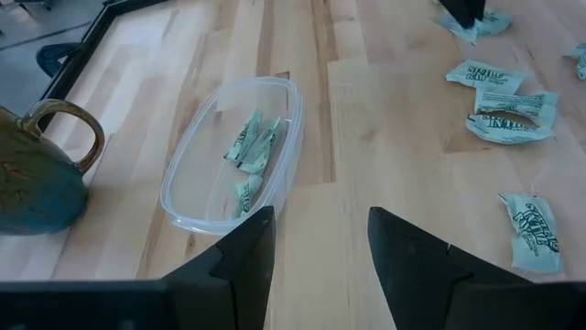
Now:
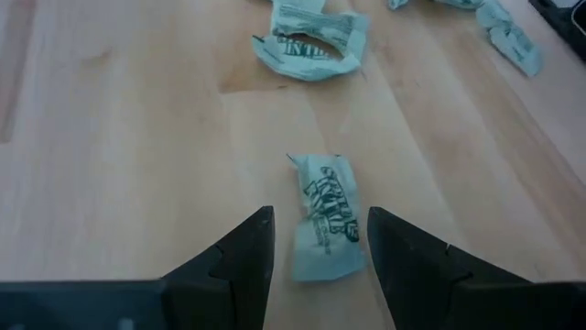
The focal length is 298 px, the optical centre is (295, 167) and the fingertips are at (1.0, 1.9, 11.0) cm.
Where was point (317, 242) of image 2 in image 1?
[528, 248]
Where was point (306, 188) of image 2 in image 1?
[514, 216]
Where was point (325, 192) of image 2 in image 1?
[531, 219]
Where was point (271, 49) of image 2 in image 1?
[479, 124]
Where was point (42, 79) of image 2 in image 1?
[343, 148]
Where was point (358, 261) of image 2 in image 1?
[559, 263]
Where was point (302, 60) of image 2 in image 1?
[503, 130]
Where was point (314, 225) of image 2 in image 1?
[524, 238]
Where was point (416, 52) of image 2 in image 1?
out of view
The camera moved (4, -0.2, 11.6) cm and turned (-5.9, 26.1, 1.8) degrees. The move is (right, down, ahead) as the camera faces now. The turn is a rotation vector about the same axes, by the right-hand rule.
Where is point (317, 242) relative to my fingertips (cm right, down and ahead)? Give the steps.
Same point in image 1: (528, 248)
Lens distortion: small
With the camera's turn undone = (528, 248) rotated by (5.9, -26.1, -1.8) degrees = (357, 199)
Disparity in y = 199 − 242 = -43 px
Pixels from centre = 199 − 167 = 32 px
Depth = (focal length × move down − pixels from centre × move ahead) / disparity = (298 × (-0.2) − 32 × 11.6) / (-43) = (-59.6 − 371.2) / (-43) = -430.8 / (-43) = 10.0 cm
Right of the camera = (x − centre x) × depth / focal length = (317 − 295) × 10.0 / 298 = 0.7 cm
Down from the camera = (y − centre y) × depth / focal length = (242 − 167) × 10.0 / 298 = 2.5 cm
Offset = (right, down, depth) − fingertips = (0.7, 2.5, 10.0) − (1.0, 1.9, 11.0) = (-0.3, 0.6, -1.0) cm
Between the fingers? yes
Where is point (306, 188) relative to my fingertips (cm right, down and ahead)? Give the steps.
Same point in image 1: (514, 216)
Lens distortion: too large to triangulate
Depth by eye ≈ 12.2 cm
Right of the camera = (x − centre x) × depth / focal length = (306 − 295) × 12.2 / 298 = 0.5 cm
Down from the camera = (y − centre y) × depth / focal length = (188 − 167) × 12.2 / 298 = 0.9 cm
Offset = (right, down, depth) − fingertips = (0.5, 0.9, 12.2) − (1.0, 1.9, 11.0) = (-0.5, -1.0, 1.2) cm
Between the fingers? no
